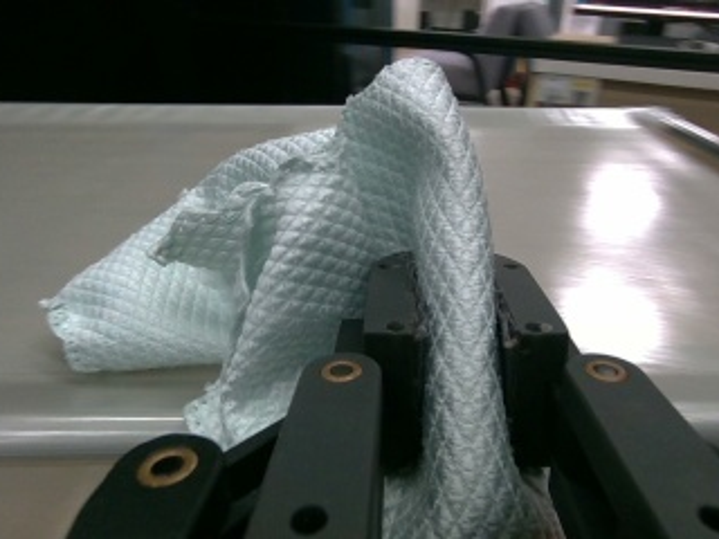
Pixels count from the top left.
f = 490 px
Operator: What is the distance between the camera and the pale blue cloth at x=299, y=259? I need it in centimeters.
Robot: About 10.7 centimeters.
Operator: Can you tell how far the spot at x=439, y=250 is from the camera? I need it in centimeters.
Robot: About 8.9 centimeters.
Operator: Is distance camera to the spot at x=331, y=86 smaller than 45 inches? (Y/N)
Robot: N.
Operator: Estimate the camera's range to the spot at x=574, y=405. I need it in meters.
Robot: About 0.064 meters.
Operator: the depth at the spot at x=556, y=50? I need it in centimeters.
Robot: About 127.7 centimeters.
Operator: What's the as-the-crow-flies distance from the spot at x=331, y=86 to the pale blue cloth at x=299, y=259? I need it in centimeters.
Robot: About 151.2 centimeters.
